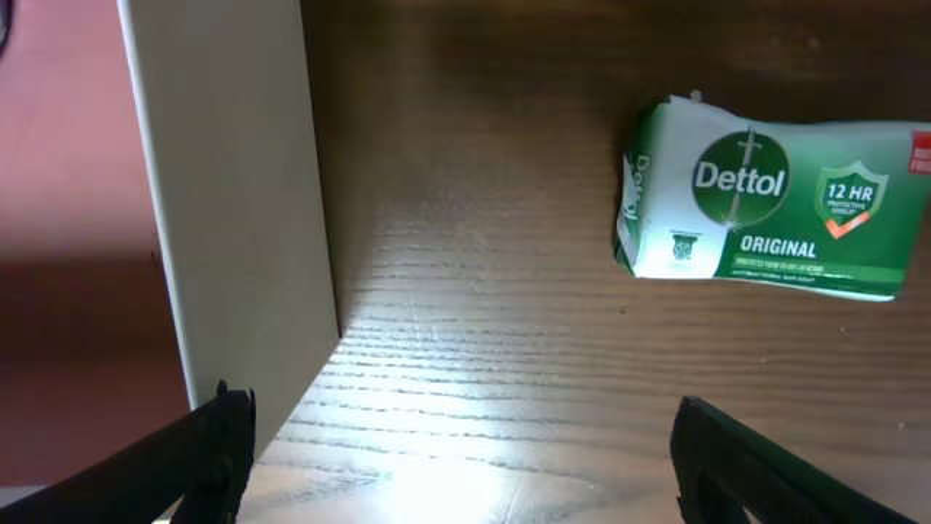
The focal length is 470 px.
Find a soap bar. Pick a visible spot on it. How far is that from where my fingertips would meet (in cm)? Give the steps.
Where the fingertips would meet: at (460, 433), depth ≈ 9.5 cm
Soap bar: at (771, 205), depth ≈ 13.9 cm
Ahead = object depth − fingertip depth = 13.9 − 9.5 = 4.4 cm
Right of the fingertips ≈ 9.2 cm
Down from the fingertips ≈ -5.1 cm
Total distance = √(ahead² + right² + down²) = √(4.4² + 9.2² + (-5.1)²) = 11.4 cm
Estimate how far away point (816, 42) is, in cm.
15.8
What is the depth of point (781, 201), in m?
0.138
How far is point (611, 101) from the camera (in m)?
0.163
